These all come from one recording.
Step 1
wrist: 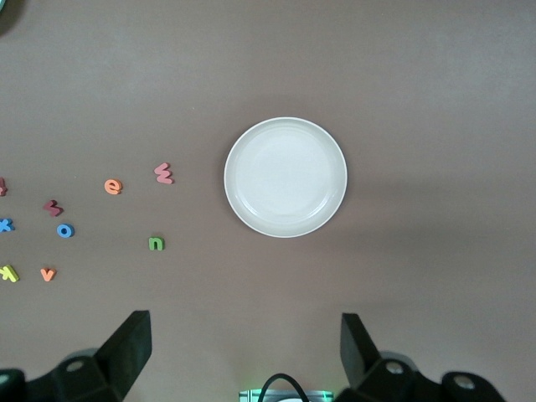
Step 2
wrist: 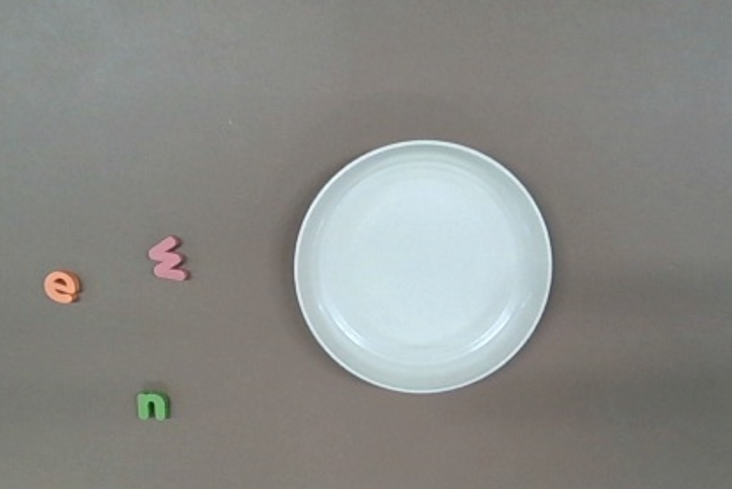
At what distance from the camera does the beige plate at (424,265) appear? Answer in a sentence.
Its depth is about 0.542 m.
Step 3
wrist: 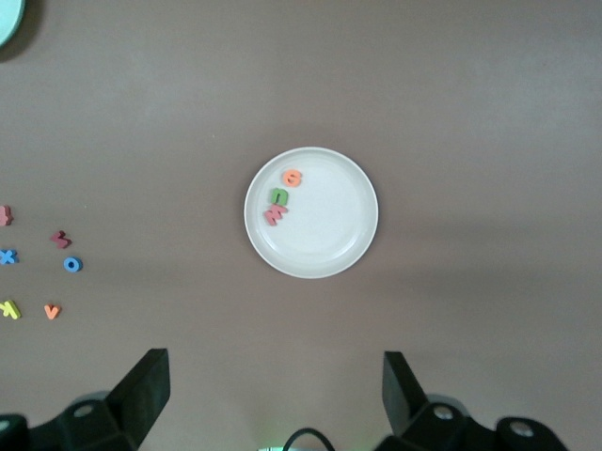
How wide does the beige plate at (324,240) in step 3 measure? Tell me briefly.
About 0.200 m.
